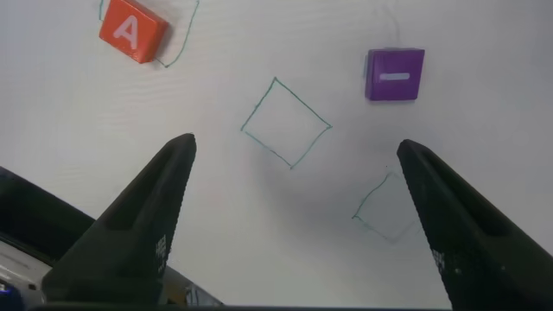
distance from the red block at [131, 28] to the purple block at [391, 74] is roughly 16.0 cm
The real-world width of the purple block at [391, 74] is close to 3.1 cm.
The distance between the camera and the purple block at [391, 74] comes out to 16.8 cm.
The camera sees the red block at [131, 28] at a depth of 16.9 cm.
